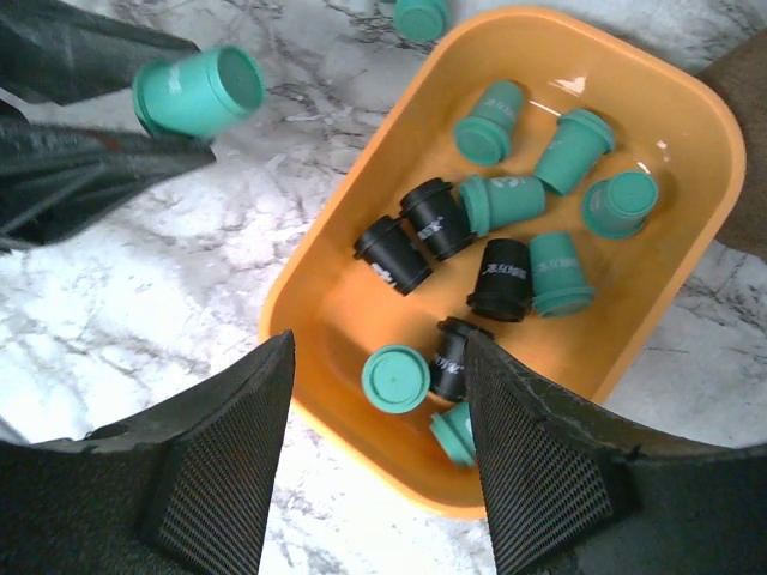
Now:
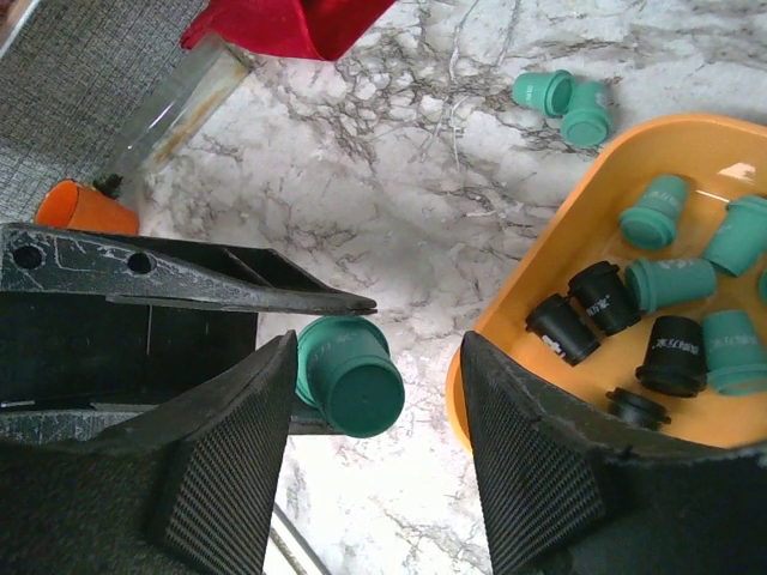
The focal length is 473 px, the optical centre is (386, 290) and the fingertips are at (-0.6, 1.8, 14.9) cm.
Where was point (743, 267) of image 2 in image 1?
[569, 186]
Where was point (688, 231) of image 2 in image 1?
[520, 146]
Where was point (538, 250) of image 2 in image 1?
[365, 164]
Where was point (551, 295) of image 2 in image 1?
[382, 216]
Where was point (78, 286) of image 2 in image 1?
out of view
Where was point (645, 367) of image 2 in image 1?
[476, 294]
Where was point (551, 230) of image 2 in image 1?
[379, 139]
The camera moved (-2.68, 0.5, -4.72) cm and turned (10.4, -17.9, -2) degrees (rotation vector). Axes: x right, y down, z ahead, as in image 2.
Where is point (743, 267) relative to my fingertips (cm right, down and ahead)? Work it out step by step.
Match in image 1: (569, 186)
Lens distortion: small, but the shift is too small to rely on once the turn is undone
Depth by eye ≈ 27.4 cm
Right of the camera ≈ 21.0 cm
Down from the camera ≈ -1.3 cm
From the fingertips = (right, down, depth) - fingertips = (21.0, -1.3, 27.4) - (-0.6, 1.8, 14.9) = (21.6, -3.1, 12.5) cm
Would closing now pinch that exact spot? no
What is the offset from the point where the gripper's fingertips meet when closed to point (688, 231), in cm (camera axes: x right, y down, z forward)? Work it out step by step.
Match in image 1: (520, 146)
Lens distortion: small, but the shift is too small to rely on once the turn is undone
Depth by eye ≈ 31.1 cm
Right of the camera ≈ 20.2 cm
Down from the camera ≈ -3.9 cm
From the fingertips = (right, down, depth) - fingertips = (20.2, -3.9, 31.1) - (-0.6, 1.8, 14.9) = (20.8, -5.7, 16.2) cm
Would closing now pinch that exact spot? no
